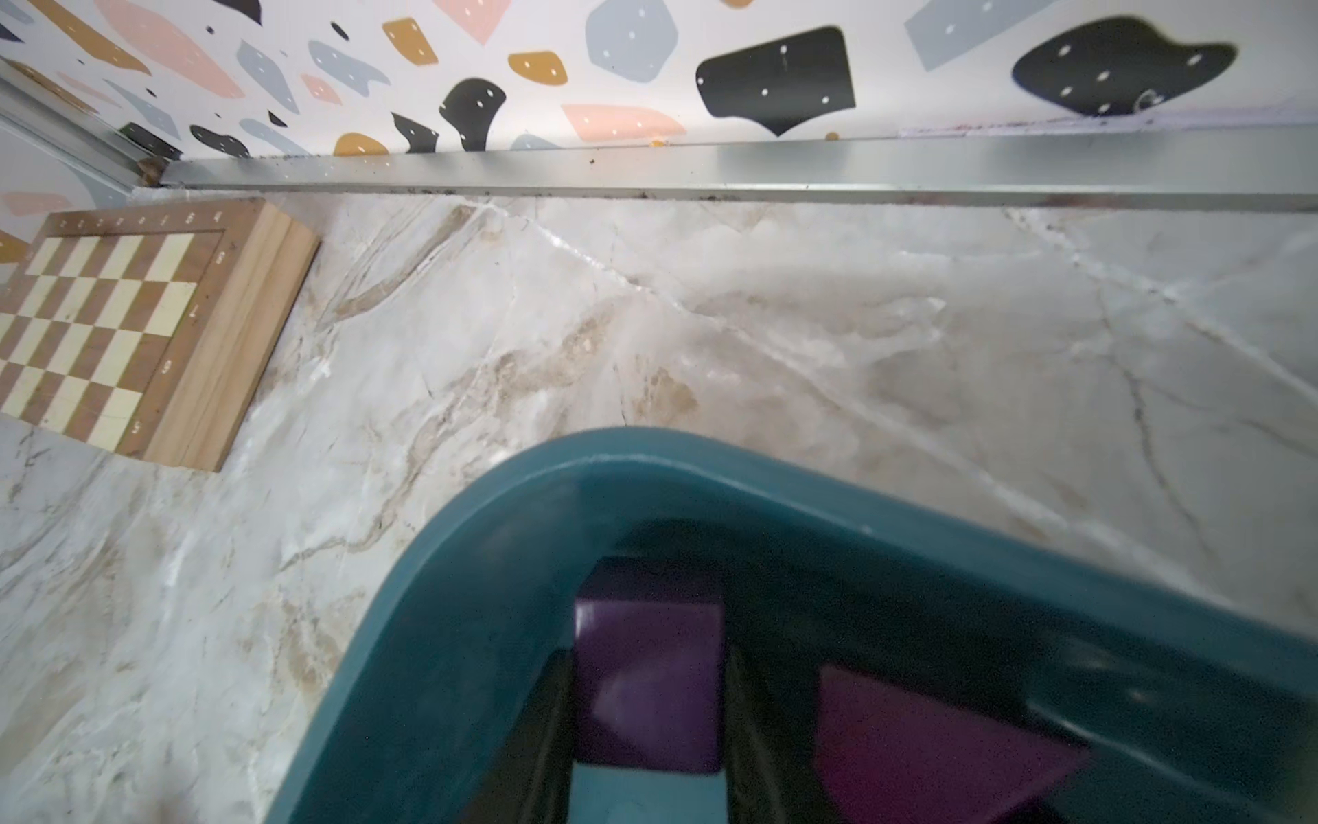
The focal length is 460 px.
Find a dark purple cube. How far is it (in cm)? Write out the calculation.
Location: (647, 645)
Opposite edges: (575, 663), (722, 667)
Size in the image = √((722 - 575)² + (667 - 663)²) = 147 px
Physical size ≈ 2.8 cm
Depth = focal length × physical size / size in the image = 460 × 2.8 / 147 = 8.8 cm
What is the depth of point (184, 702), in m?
0.179
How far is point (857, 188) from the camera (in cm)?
17.2
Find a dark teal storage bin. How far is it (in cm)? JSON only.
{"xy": [423, 719], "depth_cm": 9.3}
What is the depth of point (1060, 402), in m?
0.114
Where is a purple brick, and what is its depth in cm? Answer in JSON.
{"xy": [913, 759], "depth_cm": 7.3}
